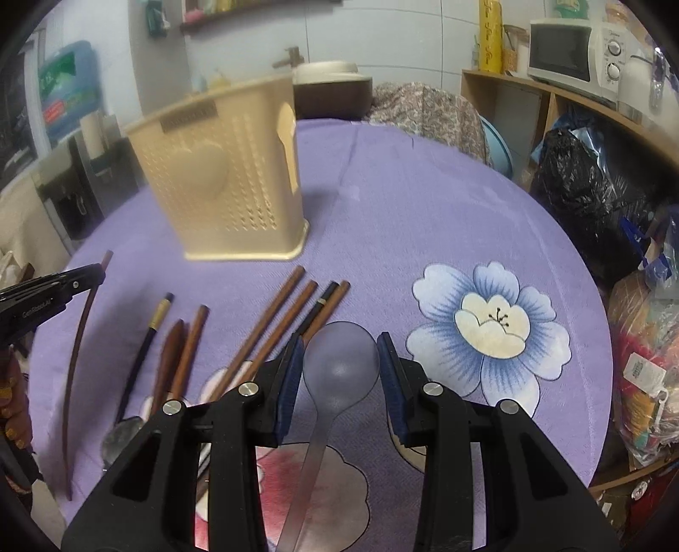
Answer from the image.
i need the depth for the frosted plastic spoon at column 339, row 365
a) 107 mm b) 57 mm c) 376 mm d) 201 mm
a
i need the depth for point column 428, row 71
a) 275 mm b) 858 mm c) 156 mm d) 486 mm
b
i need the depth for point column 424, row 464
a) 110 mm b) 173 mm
a
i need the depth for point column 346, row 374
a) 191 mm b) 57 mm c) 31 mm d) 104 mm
d
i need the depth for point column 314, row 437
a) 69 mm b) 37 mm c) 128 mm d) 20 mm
c
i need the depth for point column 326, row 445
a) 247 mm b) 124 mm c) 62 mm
b
